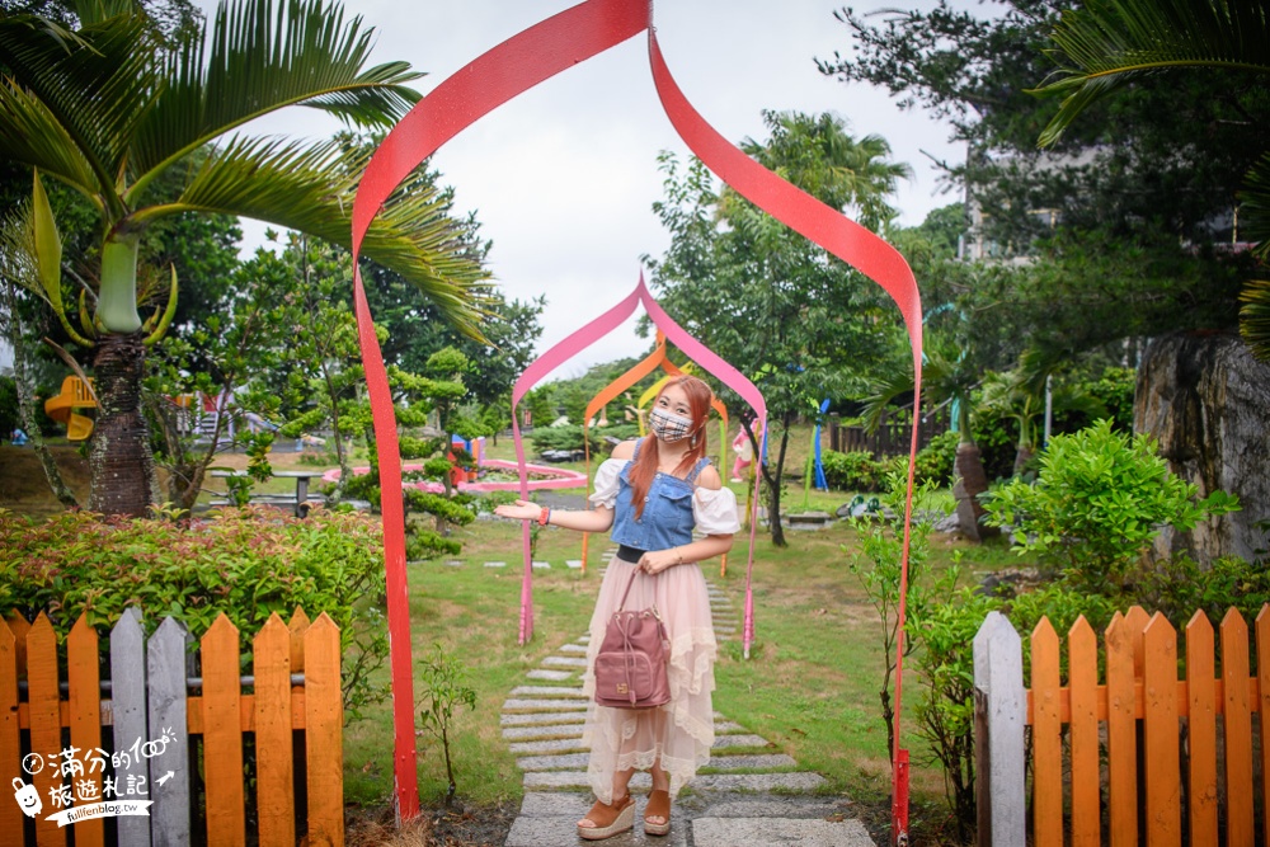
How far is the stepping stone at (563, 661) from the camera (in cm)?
580.1
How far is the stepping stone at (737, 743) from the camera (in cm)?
427.7
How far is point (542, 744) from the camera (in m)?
4.15
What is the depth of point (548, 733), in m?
4.37
